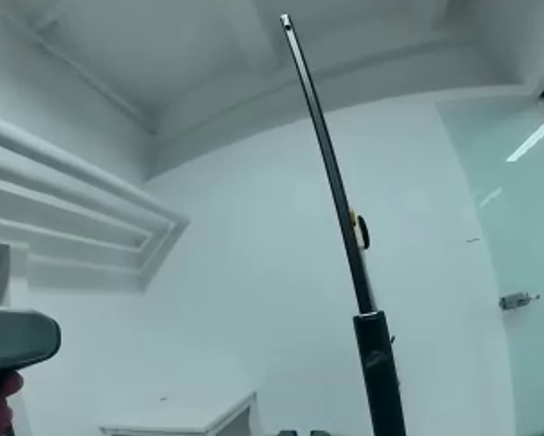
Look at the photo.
The camera sees the spot at pixel (404, 155) at a depth of 162 cm.
With the spot at pixel (365, 289) set to zero depth, the spot at pixel (270, 79) sits at 199 cm.
The segment joining the spot at pixel (52, 264) and the spot at pixel (158, 128) has a length of 160 cm.
